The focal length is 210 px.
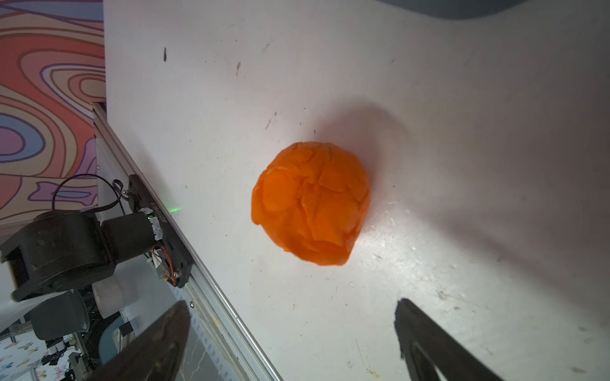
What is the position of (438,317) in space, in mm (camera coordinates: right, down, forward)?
(88, 73, 130)

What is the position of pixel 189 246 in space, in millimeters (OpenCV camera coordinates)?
(-153, 77, 312)

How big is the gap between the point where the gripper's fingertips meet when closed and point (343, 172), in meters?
0.07

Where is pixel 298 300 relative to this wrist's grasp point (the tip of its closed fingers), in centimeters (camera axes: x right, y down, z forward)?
(0.3, 4.6, 10.4)

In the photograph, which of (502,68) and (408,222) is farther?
(408,222)

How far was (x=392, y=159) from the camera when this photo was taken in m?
0.13

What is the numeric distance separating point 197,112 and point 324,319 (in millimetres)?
235

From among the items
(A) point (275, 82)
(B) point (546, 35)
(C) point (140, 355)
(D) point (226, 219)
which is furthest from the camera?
(D) point (226, 219)

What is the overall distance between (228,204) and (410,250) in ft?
0.59

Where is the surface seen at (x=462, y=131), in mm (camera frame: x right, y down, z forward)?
(85, -28, 108)

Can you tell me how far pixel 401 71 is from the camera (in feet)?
0.39

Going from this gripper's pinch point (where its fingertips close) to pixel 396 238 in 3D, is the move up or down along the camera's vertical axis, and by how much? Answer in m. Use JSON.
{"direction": "up", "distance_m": 0.021}

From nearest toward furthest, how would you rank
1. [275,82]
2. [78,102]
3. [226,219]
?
[275,82]
[226,219]
[78,102]

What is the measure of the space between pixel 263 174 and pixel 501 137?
4.60 inches

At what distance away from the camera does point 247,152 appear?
0.20m

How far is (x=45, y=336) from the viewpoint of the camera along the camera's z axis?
63.40 inches

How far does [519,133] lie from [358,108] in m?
0.08

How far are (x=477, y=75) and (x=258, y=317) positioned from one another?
0.27 meters

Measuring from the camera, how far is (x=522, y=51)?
0.09 meters

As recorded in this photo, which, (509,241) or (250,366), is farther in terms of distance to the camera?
(250,366)

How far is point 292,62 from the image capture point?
0.16 metres

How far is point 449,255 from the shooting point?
0.12 m

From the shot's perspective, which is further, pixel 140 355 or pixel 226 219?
pixel 226 219

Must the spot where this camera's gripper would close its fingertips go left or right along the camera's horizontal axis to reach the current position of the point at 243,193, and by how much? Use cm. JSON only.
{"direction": "left", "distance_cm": 5.3}

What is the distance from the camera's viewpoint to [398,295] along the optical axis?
0.14m

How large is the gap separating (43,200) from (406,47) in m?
0.75

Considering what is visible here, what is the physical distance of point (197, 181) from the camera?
26.7cm
